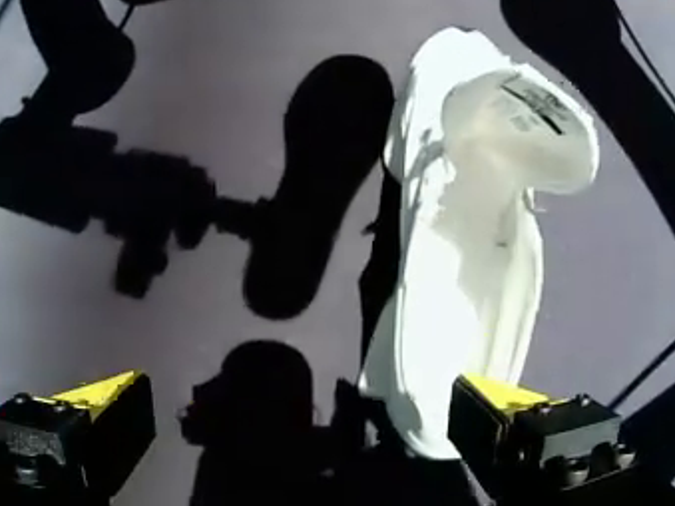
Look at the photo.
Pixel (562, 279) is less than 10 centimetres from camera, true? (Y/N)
N
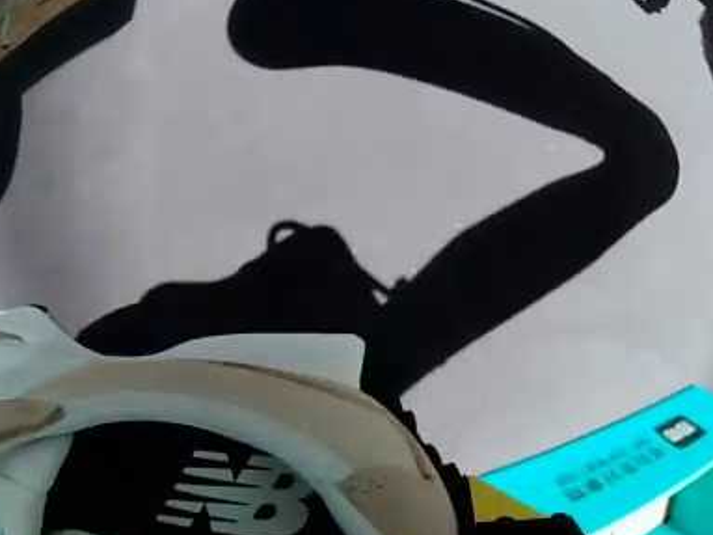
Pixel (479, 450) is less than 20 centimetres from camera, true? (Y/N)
N
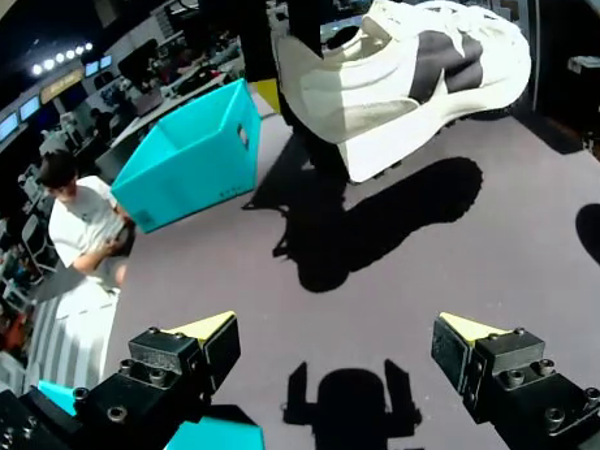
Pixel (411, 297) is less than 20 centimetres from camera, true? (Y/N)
N
